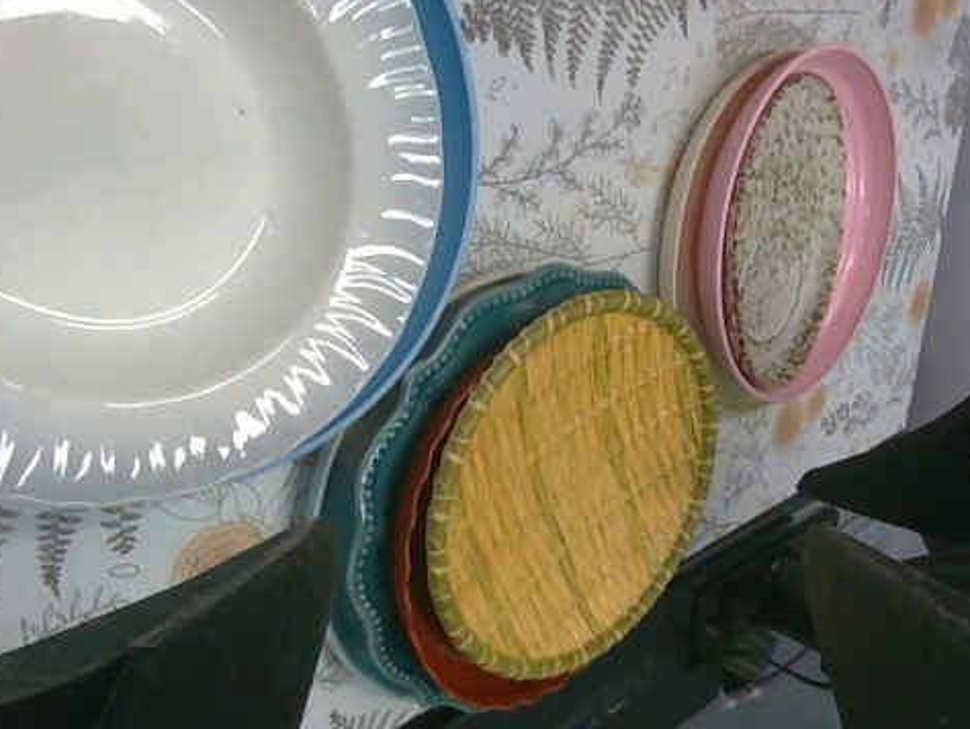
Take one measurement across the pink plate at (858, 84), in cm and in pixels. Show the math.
Physical size ≈ 19.3 cm
Edge pixels: (754, 395), (841, 45)
Apparent size = √((841 - 754)² + (395 - 45)²) = 361 px
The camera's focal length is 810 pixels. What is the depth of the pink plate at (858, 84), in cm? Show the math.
Distance = focal length × physical size / apparent size = 810 × 19.3 / 361 = 43.3 cm
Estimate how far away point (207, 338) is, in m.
0.254
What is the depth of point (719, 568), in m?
0.562
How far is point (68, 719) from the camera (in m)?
0.071
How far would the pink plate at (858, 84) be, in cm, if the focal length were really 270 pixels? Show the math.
Distance = focal length × physical size / apparent size = 270 × 19.3 / 361 = 14.4 cm
